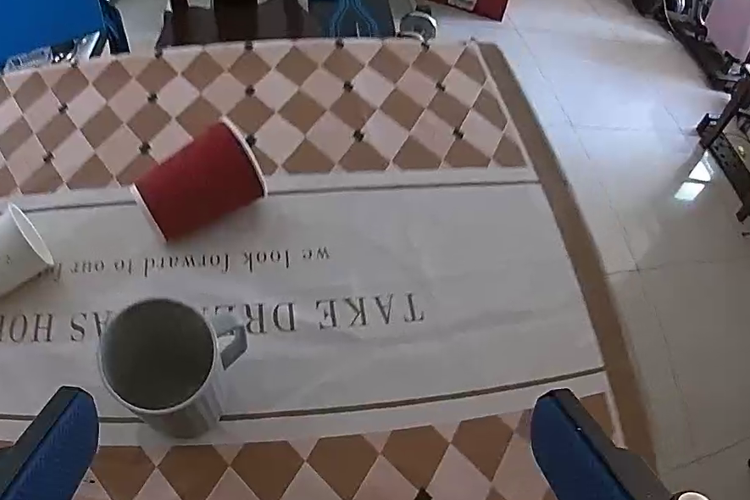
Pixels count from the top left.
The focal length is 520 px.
### How long is the red paper cup at 199,191?
(1) 7 cm (2) 11 cm
2

### Estimate the distance from the camera to the red paper cup at 199,191.
(1) 22 cm (2) 10 cm (3) 46 cm
3

### How far do you reckon the white paper cup at 1,255 is from the red paper cup at 199,191?
(1) 20 cm (2) 32 cm (3) 52 cm (4) 12 cm
1

